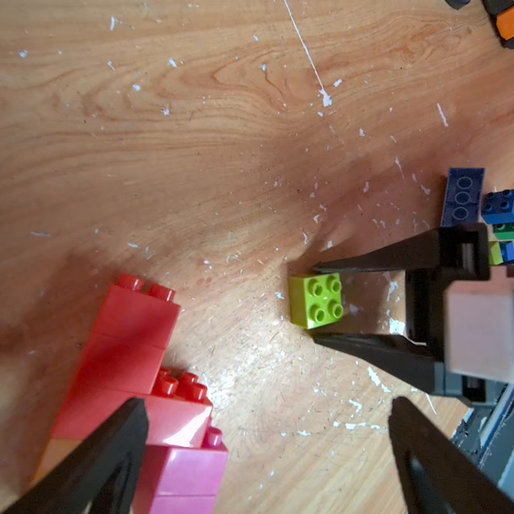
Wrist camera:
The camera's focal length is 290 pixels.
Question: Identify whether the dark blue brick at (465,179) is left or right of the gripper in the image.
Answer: Right.

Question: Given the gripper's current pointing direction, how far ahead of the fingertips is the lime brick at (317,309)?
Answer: 0.092 metres.

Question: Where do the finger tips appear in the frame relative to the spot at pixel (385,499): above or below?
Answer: Above.

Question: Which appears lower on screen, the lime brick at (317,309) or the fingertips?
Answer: The fingertips.

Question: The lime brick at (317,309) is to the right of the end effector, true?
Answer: Yes.

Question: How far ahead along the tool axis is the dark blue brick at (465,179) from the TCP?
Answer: 0.231 metres.

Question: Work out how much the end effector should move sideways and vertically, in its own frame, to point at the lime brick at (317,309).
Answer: 0.034 metres to the right and 0.032 metres down.

